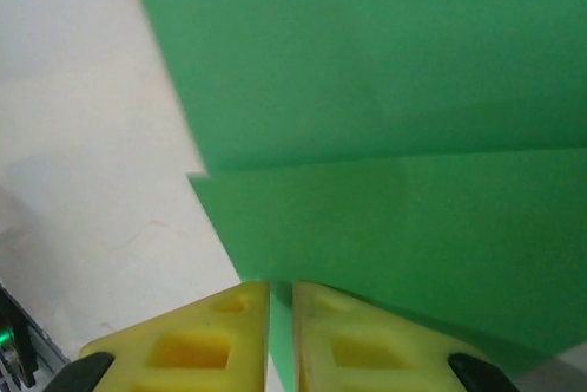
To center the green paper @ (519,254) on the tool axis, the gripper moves 37 millimeters right and 23 millimeters up.
